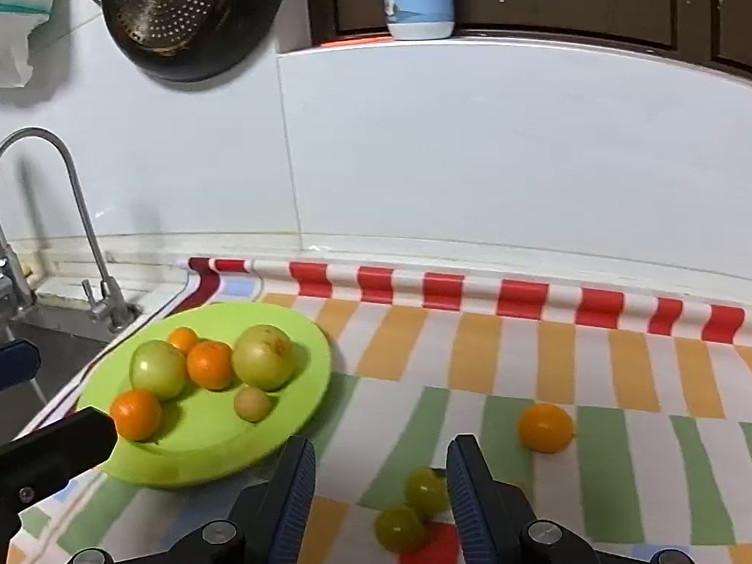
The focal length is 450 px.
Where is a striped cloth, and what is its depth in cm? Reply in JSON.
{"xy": [723, 449], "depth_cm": 25.2}
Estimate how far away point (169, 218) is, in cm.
49.8
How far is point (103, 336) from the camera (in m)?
0.468
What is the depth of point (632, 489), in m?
0.243
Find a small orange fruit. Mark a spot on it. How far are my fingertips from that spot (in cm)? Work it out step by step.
Where the fingertips would meet: pixel (384, 450), depth ≈ 12.9 cm
Small orange fruit: pixel (210, 360), depth ≈ 32.9 cm
Forward = object depth - fingertip depth = 32.9 - 12.9 = 20.0 cm
Right of the fingertips ≈ -13.2 cm
Down from the fingertips ≈ -1.1 cm
Total distance = √(forward² + right² + down²) = √(20.0² + (-13.2)² + (-1.1)²) = 24.0 cm
